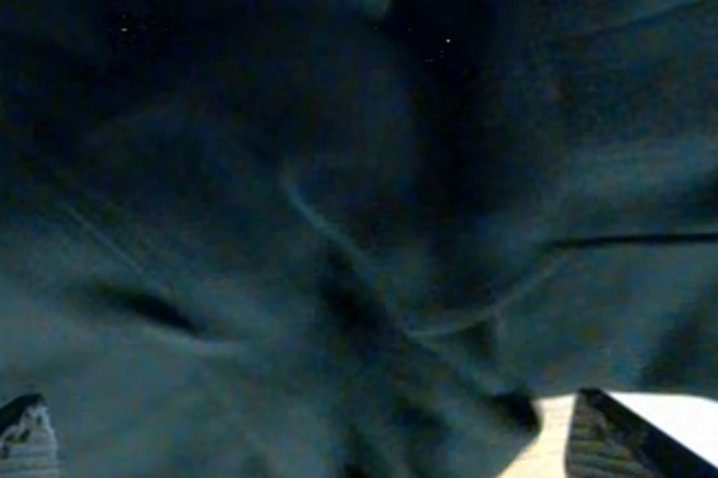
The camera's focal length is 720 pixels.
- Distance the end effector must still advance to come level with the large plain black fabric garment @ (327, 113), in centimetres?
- The large plain black fabric garment: 7 cm.
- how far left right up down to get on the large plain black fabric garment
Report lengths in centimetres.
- That's 0 cm right and 2 cm up.
